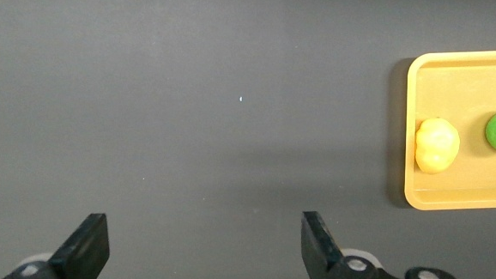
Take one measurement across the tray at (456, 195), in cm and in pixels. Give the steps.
True size ≈ 26.7 cm
Edges: (450, 52), (450, 209)
Size in pixels = 209 − 52 = 157 px
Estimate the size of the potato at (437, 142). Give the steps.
True size ≈ 8.9 cm
Edges: (437, 118), (437, 172)
Size in pixels = 172 − 118 = 54 px
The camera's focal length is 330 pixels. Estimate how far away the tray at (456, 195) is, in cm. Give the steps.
Depth = focal length × true size ÷ size in pixels = 330 × 26.7 ÷ 157 = 56.1 cm
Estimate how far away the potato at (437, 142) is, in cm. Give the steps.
Depth = focal length × true size ÷ size in pixels = 330 × 8.9 ÷ 54 = 54.4 cm
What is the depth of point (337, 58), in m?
0.560
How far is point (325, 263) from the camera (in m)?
0.115
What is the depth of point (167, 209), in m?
0.588
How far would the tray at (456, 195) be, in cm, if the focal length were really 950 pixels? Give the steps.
Depth = focal length × true size ÷ size in pixels = 950 × 26.7 ÷ 157 = 161.6 cm
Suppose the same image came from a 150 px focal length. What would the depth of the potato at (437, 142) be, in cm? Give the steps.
Depth = focal length × true size ÷ size in pixels = 150 × 8.9 ÷ 54 = 24.7 cm
